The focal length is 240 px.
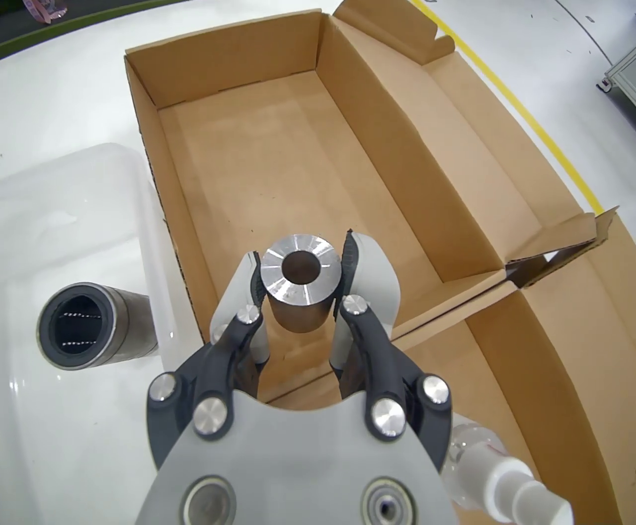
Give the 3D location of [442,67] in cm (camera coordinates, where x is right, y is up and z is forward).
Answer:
(20.6, 28.5, 34.7)

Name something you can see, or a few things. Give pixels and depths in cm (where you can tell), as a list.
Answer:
- dark-lined bearing [94, 326]
- steel sleeve [297, 294]: 10.5 cm
- clear bin [74, 168]

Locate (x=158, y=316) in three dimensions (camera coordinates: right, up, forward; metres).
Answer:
(-0.073, -0.031, 0.112)

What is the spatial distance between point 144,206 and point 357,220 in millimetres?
177

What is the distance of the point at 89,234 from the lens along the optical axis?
19.5 centimetres

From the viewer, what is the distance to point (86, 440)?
6.66 inches

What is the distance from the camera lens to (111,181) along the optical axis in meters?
0.156

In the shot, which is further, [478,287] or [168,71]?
[168,71]

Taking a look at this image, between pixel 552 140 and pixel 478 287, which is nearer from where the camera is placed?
pixel 478 287

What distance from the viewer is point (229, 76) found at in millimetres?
261

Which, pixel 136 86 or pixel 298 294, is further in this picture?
pixel 136 86

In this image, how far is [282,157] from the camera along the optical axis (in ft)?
0.834

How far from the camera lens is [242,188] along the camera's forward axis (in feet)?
0.786

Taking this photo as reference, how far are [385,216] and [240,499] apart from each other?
0.771ft

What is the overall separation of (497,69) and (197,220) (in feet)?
6.719

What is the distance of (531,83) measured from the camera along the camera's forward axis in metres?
1.364

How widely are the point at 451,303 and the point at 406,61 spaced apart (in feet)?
1.102

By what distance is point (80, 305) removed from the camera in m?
0.145
